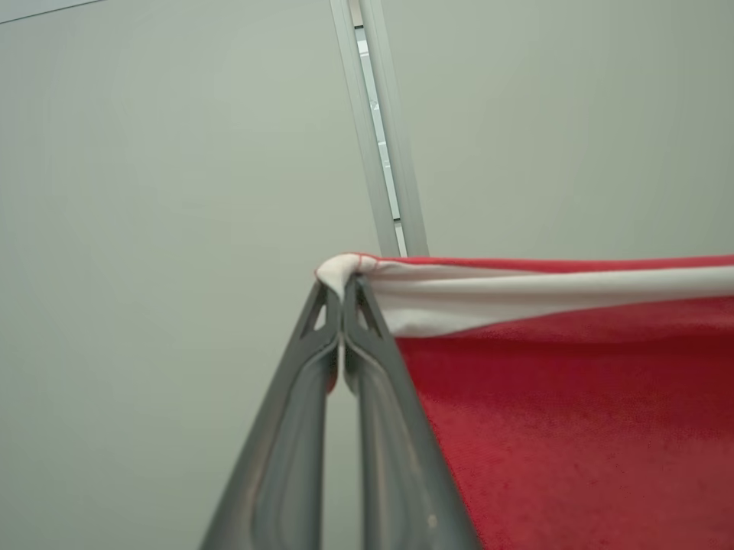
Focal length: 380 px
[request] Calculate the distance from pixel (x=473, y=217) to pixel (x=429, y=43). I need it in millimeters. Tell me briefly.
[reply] The Euclidean distance from pixel (x=473, y=217) to pixel (x=429, y=43) measures 304 mm.
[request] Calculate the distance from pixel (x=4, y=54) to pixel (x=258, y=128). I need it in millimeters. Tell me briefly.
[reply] The Euclidean distance from pixel (x=4, y=54) to pixel (x=258, y=128) measures 458 mm.
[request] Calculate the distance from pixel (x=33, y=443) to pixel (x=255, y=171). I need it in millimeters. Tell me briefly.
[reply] The Euclidean distance from pixel (x=33, y=443) to pixel (x=255, y=171) measures 618 mm.
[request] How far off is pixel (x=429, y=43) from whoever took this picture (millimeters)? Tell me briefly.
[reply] In this image, the depth of pixel (x=429, y=43) is roughly 624 mm.
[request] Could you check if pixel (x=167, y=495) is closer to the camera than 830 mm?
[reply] Yep.
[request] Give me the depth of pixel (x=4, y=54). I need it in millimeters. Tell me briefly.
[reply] Relative to the camera, pixel (x=4, y=54) sits at a depth of 535 mm.
